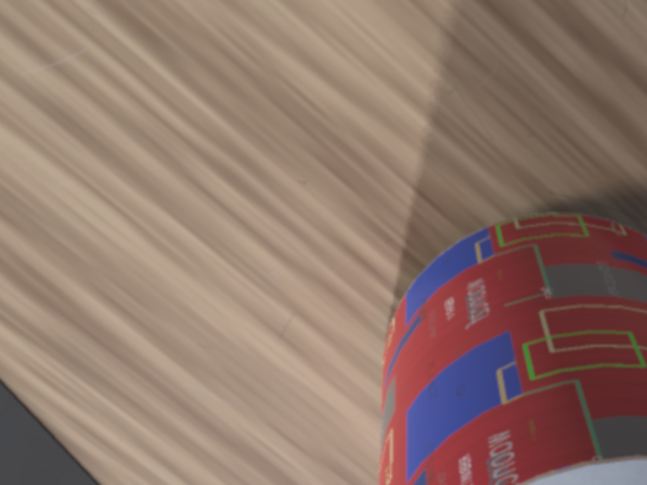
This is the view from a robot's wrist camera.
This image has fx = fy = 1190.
Which is nearest the camera out of the can at <594, 442> and pixel <262, 91>?
Answer: The nearer one is the can at <594, 442>.
Which is nearest the camera out of pixel <566, 253> and pixel <614, 342>?
Answer: The nearer one is pixel <614, 342>.
Estimate how far from the lens pixel <329, 52> is.
Answer: Close to 0.243 metres.
Less than 0.14 metres from the camera: is that where pixel <355, 299> is?
Answer: no
how far the can at <594, 442> from pixel <329, 52>
Answer: They're about 0.113 metres apart.
What's the distance to pixel <291, 254> from the camera position?
Answer: The depth is 0.259 metres.
